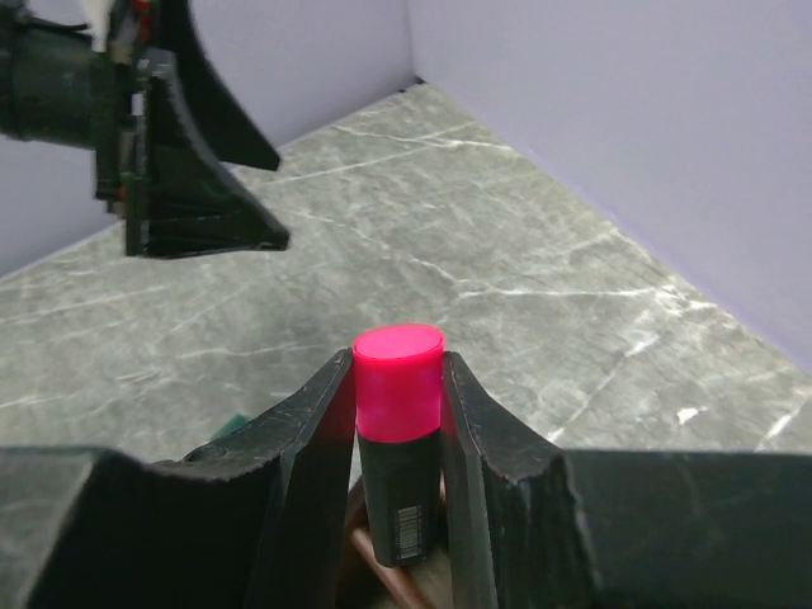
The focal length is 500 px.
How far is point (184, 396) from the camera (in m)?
0.42
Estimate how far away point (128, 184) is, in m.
0.23
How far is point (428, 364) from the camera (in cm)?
13.5
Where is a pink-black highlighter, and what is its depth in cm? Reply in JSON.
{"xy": [396, 358], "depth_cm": 13.2}
